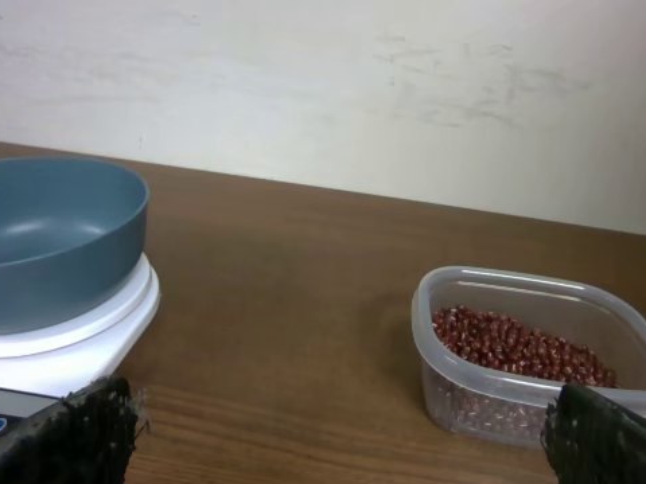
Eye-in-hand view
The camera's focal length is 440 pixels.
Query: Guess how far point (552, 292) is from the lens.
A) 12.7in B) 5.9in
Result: A) 12.7in
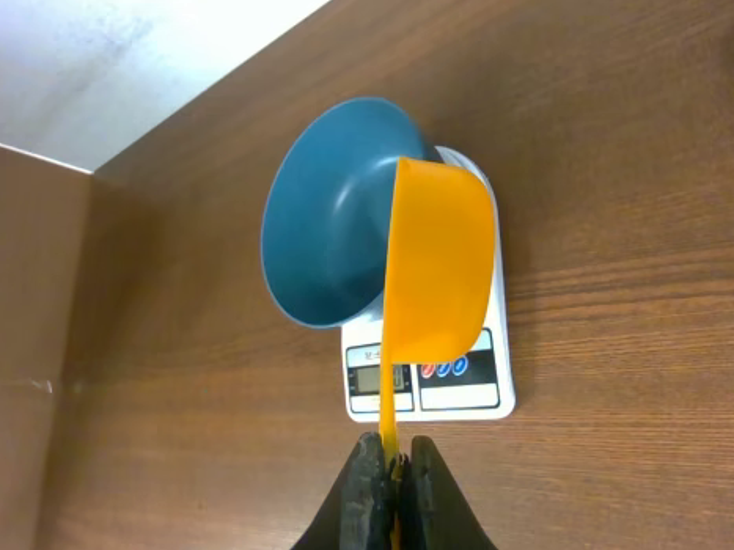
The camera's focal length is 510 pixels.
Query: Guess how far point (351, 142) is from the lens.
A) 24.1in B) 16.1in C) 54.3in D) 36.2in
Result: B) 16.1in
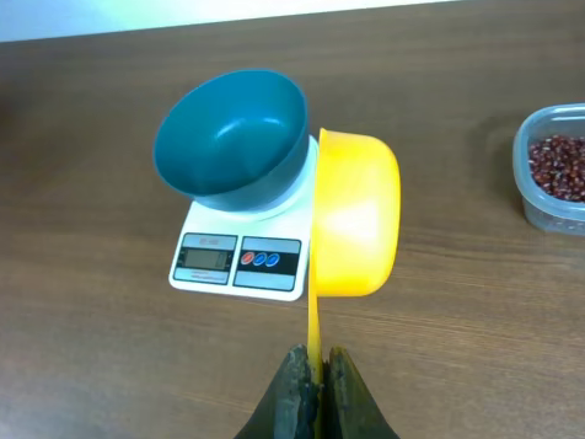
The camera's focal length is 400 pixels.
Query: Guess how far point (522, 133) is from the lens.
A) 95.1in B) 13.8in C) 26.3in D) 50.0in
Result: B) 13.8in
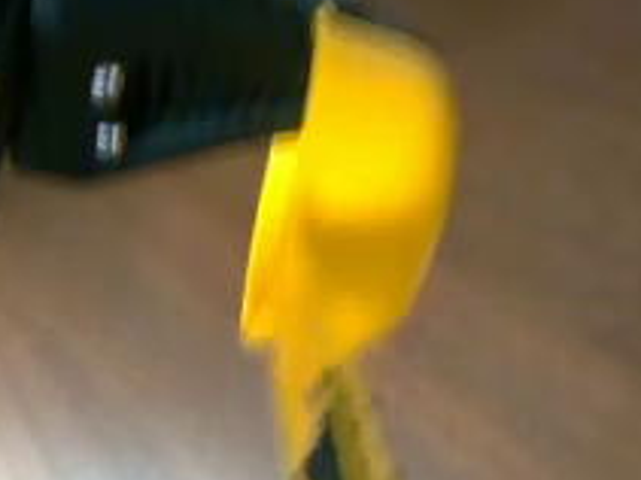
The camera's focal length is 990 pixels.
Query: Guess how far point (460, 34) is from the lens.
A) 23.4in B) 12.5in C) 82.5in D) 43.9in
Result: A) 23.4in
